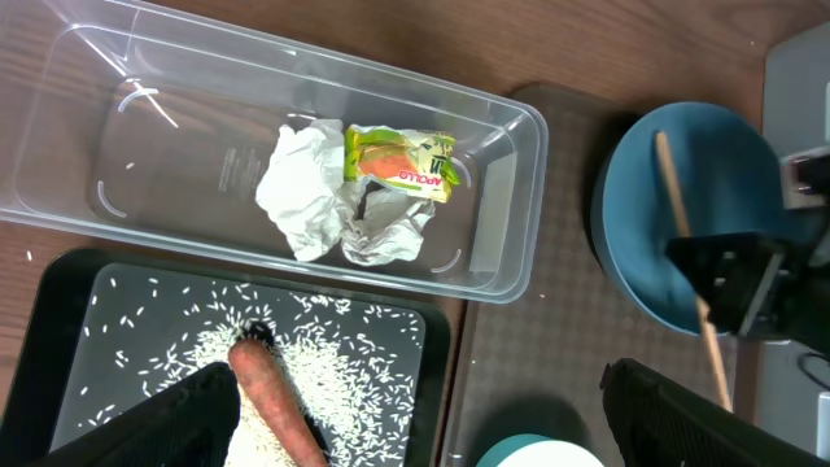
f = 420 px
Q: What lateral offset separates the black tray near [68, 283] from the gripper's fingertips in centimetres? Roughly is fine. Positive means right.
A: -24
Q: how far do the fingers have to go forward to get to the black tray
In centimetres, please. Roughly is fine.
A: 17
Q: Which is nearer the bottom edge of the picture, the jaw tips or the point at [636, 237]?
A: the jaw tips
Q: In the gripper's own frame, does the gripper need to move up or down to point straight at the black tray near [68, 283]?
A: down
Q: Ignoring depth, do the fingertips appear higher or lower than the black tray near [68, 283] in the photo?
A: lower
